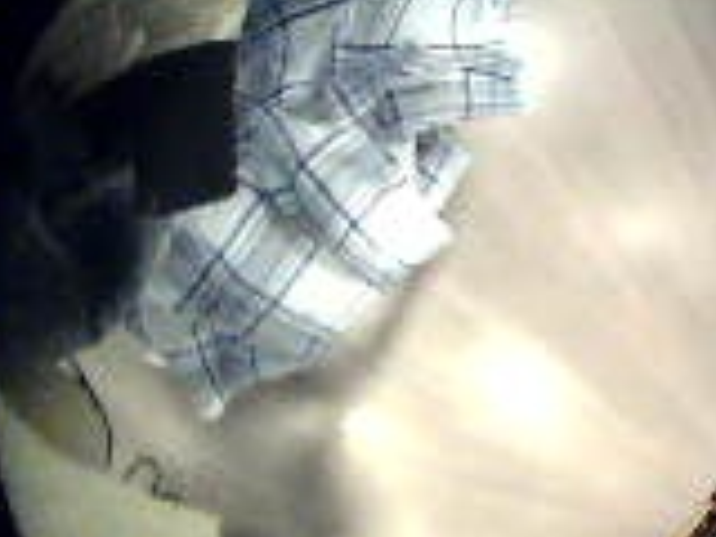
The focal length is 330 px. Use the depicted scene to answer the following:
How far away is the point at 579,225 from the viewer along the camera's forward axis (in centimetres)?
21.2

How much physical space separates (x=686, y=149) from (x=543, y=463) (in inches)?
13.38

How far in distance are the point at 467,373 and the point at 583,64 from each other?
245mm

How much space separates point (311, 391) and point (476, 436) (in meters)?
0.131

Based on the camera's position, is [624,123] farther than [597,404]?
No

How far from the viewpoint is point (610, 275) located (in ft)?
0.719

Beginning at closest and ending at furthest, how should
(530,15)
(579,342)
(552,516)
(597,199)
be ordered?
(530,15)
(597,199)
(579,342)
(552,516)

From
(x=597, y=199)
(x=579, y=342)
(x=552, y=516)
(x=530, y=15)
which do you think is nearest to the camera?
(x=530, y=15)

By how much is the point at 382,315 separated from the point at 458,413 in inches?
3.83

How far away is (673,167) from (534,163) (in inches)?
5.82

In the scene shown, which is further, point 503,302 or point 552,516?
point 552,516

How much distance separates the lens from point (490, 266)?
0.219m

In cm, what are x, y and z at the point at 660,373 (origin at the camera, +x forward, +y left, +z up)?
(24.1, -29.9, -11.5)

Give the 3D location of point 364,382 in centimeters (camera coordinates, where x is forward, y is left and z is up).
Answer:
(23.4, -0.1, -7.4)

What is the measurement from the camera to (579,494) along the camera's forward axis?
27.0cm

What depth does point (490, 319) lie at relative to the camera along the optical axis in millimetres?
226

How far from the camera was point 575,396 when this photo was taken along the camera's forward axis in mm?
242

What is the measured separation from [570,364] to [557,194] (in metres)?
0.145

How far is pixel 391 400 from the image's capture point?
9.32 inches

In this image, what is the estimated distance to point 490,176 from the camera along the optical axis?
8.16 inches

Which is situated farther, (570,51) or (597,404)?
(597,404)

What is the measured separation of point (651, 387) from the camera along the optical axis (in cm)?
24.4

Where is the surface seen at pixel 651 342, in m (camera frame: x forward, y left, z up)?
(0.233, -0.271, -0.072)
